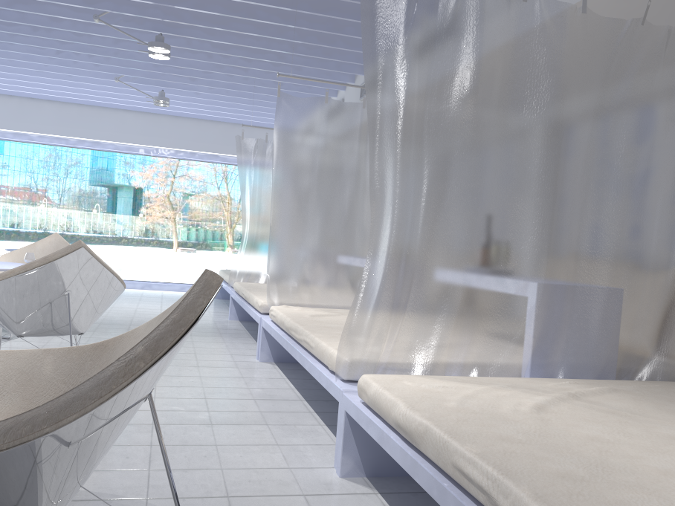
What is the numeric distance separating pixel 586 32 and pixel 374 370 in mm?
1583

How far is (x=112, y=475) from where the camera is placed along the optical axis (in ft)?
7.29

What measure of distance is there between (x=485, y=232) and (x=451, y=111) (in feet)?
1.57

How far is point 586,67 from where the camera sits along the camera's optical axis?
8.66 ft

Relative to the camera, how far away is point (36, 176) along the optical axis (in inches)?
411

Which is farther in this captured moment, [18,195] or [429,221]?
[18,195]

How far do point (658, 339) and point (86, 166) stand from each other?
9.66 metres

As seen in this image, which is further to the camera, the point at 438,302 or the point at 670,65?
the point at 670,65

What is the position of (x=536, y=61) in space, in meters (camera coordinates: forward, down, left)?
(2.57, -0.75, -0.77)

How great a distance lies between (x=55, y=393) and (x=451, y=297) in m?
1.41

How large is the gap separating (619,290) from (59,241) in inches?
180

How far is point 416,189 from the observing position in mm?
2491

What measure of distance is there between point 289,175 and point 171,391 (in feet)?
5.78

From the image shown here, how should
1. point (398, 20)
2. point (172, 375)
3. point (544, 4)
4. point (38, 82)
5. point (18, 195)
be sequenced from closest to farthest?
point (398, 20)
point (544, 4)
point (172, 375)
point (38, 82)
point (18, 195)

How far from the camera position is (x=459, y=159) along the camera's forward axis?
8.20 feet

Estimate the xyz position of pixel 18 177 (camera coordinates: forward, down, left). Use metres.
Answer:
(10.38, -1.17, 4.98)

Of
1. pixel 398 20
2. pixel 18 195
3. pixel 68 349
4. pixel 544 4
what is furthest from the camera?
pixel 18 195

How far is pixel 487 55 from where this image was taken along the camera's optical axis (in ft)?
8.12

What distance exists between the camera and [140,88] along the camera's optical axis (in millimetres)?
7734

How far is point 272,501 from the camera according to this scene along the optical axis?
2.10 m

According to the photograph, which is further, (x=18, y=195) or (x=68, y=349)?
(x=18, y=195)

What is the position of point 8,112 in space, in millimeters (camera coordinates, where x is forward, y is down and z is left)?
(8695, -1831, 4290)

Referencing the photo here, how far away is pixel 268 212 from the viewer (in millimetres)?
6775
